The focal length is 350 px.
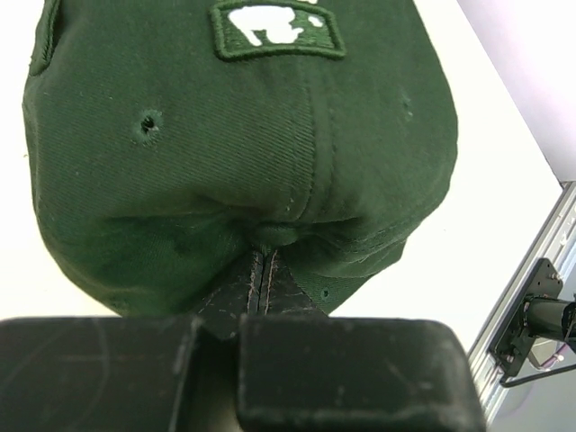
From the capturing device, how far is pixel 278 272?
0.379 feet

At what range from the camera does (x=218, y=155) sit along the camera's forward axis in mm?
94

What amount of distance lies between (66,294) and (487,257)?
0.55 meters

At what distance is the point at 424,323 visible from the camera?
0.03m

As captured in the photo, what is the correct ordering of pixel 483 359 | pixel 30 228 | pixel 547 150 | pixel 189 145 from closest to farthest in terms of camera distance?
1. pixel 189 145
2. pixel 30 228
3. pixel 483 359
4. pixel 547 150

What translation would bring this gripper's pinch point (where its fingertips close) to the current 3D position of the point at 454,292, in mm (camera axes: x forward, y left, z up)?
(352, -252, -88)

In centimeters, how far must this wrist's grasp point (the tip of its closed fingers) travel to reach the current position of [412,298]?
37.8

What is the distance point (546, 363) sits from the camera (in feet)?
1.89

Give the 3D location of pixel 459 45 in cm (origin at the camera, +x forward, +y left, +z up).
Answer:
(53.6, -27.3, 26.7)

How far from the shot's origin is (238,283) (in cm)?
10.5

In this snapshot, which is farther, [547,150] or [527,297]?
[547,150]

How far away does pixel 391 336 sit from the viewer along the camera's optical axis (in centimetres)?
3.3

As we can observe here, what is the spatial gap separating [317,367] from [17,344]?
0.03 metres

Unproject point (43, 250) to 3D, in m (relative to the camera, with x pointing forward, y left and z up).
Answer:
(0.296, 0.201, -0.026)

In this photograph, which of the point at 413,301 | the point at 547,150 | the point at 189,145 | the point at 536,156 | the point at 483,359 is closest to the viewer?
the point at 189,145

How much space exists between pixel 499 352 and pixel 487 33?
50.9 cm

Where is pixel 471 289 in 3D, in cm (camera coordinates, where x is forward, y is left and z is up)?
(51.7, -28.0, -10.3)

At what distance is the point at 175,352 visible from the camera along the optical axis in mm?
36

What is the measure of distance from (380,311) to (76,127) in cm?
41.6

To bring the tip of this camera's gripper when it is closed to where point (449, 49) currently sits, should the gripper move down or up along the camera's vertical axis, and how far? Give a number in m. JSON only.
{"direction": "up", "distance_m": 0.273}

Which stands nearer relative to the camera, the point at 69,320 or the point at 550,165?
the point at 69,320

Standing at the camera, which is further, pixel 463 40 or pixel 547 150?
pixel 547 150

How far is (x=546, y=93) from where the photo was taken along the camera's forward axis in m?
0.59

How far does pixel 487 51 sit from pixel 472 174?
233mm

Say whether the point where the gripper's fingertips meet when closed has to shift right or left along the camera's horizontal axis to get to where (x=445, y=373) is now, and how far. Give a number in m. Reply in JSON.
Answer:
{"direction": "right", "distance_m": 0.020}

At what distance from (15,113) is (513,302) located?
67.6 cm

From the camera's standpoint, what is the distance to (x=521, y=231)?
1.887ft
